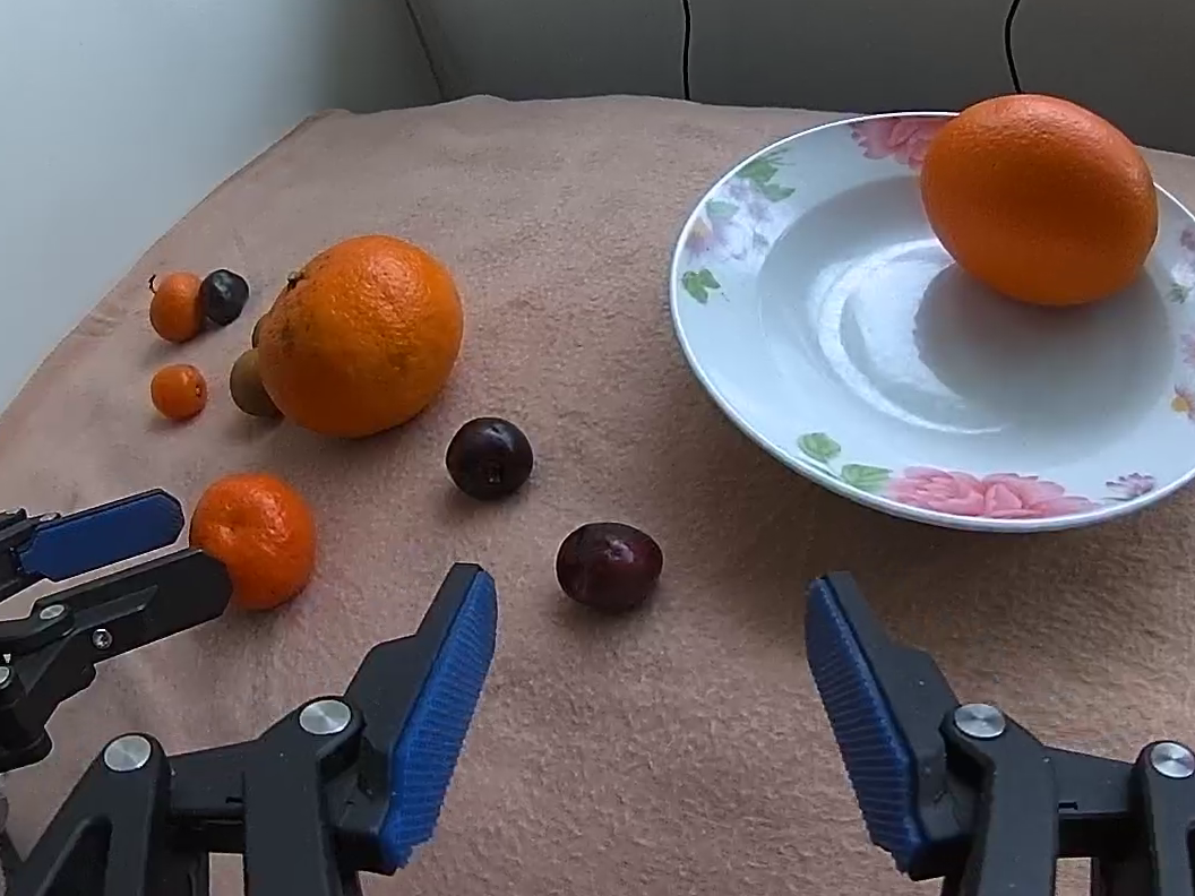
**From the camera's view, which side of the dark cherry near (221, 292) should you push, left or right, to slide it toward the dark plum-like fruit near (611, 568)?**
left

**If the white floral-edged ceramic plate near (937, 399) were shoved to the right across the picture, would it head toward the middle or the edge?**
the edge

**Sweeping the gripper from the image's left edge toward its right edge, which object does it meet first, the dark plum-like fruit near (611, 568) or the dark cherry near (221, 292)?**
the dark cherry

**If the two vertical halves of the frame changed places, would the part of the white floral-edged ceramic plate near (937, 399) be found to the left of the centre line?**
yes

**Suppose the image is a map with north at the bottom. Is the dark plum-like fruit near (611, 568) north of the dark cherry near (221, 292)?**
yes

